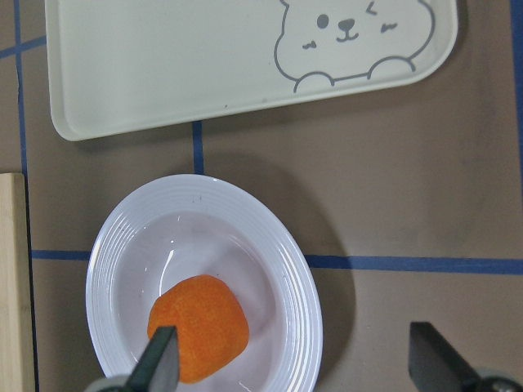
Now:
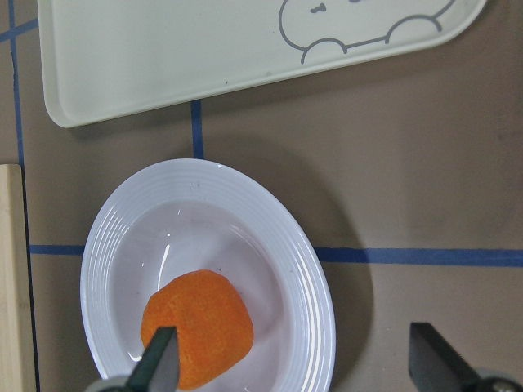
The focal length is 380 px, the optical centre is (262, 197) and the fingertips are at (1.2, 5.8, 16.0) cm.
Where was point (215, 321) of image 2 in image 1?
[216, 320]
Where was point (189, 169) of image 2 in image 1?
[191, 184]
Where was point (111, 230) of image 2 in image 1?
[117, 238]
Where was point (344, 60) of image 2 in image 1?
[332, 92]
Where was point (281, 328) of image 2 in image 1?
[274, 327]
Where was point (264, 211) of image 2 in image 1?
[260, 222]
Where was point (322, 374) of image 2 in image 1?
[310, 368]
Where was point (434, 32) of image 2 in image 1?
[409, 71]
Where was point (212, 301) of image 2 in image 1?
[213, 303]
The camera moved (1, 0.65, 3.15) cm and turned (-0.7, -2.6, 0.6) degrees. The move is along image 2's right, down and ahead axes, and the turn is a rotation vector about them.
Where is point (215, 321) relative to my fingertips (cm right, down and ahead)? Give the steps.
Same point in image 1: (216, 320)
Lens distortion: small
With the camera's turn undone = (216, 320) rotated by (0.7, 2.6, -0.6) degrees = (235, 315)
Disparity in x = 235 − 215 = 20 px
Pixels from centre = 235 − 262 = -27 px
Depth = (focal length × move right − pixels from centre × move ahead) ÷ disparity = (380 × 1 − (-27) × 3.15) ÷ 20 = (380 − (-85.05)) ÷ 20 = 465.05 ÷ 20 = 23.3 cm
Right of the camera = (x − centre x) × depth ÷ focal length = (215 − 262) × 23.3 ÷ 380 = -2.9 cm
Down from the camera = (y − centre y) × depth ÷ focal length = (321 − 197) × 23.3 ÷ 380 = 7.6 cm
From the fingertips = (right, down, depth) − fingertips = (-2.9, 7.6, 23.3) − (1.2, 5.8, 16.0) = (-4.1, 1.8, 7.3) cm
If I closed now, would that point be between the fingertips? no
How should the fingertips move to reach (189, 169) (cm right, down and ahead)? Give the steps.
Same point in image 1: (191, 184)
Lens distortion: small
With the camera's turn undone = (191, 184) rotated by (0.7, 2.6, -0.6) degrees = (209, 180)
Disparity in x = 209 − 189 = 20 px
Pixels from centre = 209 − 262 = -53 px
Depth = (focal length × move right − pixels from centre × move ahead) ÷ disparity = (380 × 1 − (-53) × 3.15) ÷ 20 = (380 − (-166.95)) ÷ 20 = 546.95 ÷ 20 = 27.3 cm
Right of the camera = (x − centre x) × depth ÷ focal length = (189 − 262) × 27.3 ÷ 380 = -5.2 cm
Down from the camera = (y − centre y) × depth ÷ focal length = (169 − 197) × 27.3 ÷ 380 = -2.0 cm
From the fingertips = (right, down, depth) − fingertips = (-5.2, -2.0, 27.3) − (1.2, 5.8, 16.0) = (-6.4, -7.8, 11.3) cm
If I closed now, would that point be between the fingertips? no
